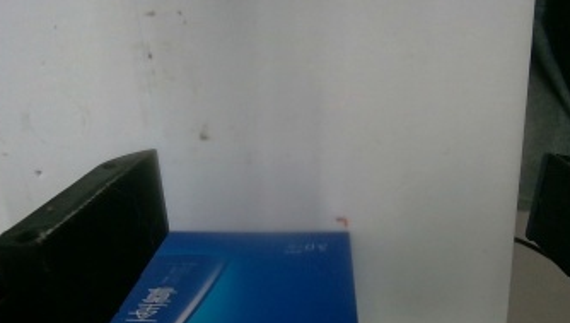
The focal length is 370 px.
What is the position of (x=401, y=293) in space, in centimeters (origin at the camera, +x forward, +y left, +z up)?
(32.4, -10.4, -11.6)

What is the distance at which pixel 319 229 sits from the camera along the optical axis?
12.52 inches

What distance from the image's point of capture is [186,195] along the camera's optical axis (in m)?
0.325

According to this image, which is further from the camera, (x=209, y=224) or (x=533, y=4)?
(x=209, y=224)

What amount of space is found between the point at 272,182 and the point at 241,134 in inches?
1.86

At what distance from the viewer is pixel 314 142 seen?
298 mm

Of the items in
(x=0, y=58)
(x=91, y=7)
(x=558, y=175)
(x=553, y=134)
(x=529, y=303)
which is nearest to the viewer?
(x=558, y=175)

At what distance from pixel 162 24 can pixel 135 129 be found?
0.088 metres

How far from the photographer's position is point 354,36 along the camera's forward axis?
273 millimetres

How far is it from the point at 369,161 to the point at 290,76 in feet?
0.304

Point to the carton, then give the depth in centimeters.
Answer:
(246, 299), 23.1 centimeters

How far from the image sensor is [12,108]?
0.324 metres

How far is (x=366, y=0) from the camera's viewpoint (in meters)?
0.265

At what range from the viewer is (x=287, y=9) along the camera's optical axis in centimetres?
27.4

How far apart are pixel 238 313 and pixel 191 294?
0.037 m

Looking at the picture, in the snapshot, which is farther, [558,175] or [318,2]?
[318,2]

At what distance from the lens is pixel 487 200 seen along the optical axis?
0.293 m

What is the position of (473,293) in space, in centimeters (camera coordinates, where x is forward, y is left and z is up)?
(31.6, -16.5, -11.5)
